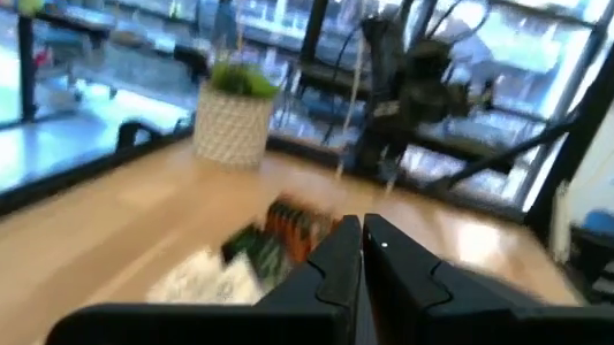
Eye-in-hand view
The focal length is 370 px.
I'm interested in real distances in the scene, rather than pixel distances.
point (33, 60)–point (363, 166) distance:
2.933 m.
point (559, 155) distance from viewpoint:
0.691 m.
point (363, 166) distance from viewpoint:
0.794 m.
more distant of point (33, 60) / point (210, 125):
Point (33, 60).
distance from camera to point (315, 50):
1.194 m.
